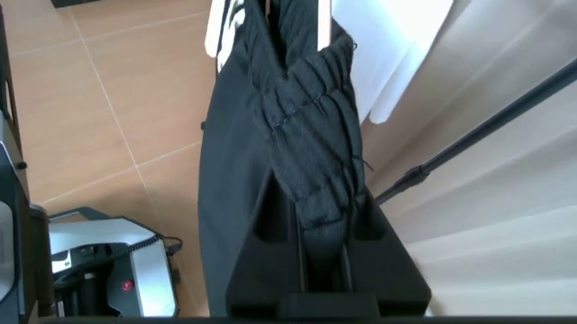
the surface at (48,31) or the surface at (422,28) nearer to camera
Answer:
The surface at (422,28).
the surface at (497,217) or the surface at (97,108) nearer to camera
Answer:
The surface at (497,217).
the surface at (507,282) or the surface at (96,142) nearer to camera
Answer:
The surface at (507,282).
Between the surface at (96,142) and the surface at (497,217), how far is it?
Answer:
152.3cm.
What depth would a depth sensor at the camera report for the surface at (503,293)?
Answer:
83.5cm.
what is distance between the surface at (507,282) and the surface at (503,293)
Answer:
4.9cm.
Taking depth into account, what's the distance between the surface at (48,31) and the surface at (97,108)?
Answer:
54.7cm.
